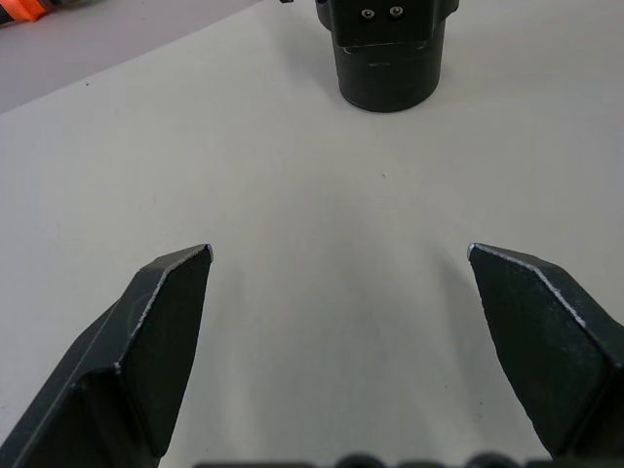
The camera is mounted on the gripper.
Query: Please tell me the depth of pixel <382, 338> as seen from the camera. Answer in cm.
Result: Around 12.4 centimetres.
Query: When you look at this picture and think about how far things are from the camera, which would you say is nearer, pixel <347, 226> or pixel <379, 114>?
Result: That would be pixel <347, 226>.
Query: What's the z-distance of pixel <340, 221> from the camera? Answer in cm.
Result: 15.2 centimetres.
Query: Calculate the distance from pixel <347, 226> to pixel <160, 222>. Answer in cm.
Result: roughly 8.7 centimetres
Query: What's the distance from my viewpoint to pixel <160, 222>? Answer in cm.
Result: It's about 17.6 centimetres away.
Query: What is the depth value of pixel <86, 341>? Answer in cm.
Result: Estimated at 6.2 centimetres.
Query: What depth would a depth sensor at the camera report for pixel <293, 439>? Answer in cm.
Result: It's 11.4 centimetres away.
